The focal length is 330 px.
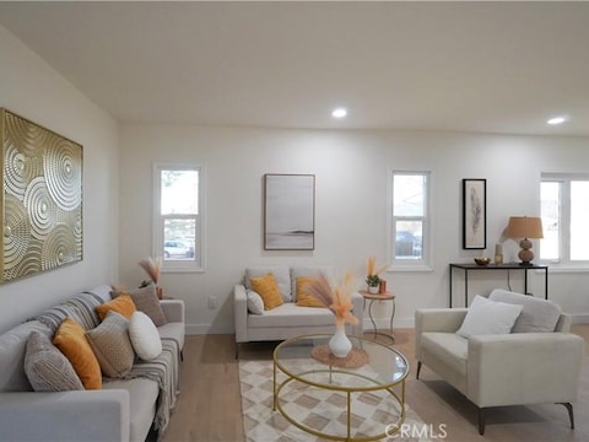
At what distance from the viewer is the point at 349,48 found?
2236mm

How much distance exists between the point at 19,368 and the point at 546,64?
12.6 feet

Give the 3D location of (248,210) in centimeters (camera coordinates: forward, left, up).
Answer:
(398, 58, 13)

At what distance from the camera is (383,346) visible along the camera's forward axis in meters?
2.63

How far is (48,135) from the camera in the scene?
216cm

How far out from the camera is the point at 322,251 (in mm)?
4172

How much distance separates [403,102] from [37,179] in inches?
125

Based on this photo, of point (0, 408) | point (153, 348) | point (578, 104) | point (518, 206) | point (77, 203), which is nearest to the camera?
point (0, 408)

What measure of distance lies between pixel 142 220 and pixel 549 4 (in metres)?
3.83

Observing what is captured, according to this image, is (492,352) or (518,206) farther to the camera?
(518,206)

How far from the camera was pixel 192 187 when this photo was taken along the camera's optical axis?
391cm

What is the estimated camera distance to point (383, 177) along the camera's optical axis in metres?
4.33

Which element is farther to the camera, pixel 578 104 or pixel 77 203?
pixel 578 104

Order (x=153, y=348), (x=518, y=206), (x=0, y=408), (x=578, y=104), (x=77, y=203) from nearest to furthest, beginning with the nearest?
(x=0, y=408) → (x=153, y=348) → (x=77, y=203) → (x=578, y=104) → (x=518, y=206)

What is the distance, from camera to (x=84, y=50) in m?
2.08

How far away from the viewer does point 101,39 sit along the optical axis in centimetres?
196

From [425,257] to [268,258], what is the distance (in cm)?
205

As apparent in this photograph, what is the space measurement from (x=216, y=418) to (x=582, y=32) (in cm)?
339

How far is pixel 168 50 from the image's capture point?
2135 millimetres

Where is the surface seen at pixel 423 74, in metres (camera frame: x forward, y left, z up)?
(2.70, -1.00, 1.15)

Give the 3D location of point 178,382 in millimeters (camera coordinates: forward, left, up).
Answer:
(2628, 968, -1341)

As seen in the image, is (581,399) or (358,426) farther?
(581,399)

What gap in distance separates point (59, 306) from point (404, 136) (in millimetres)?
4120
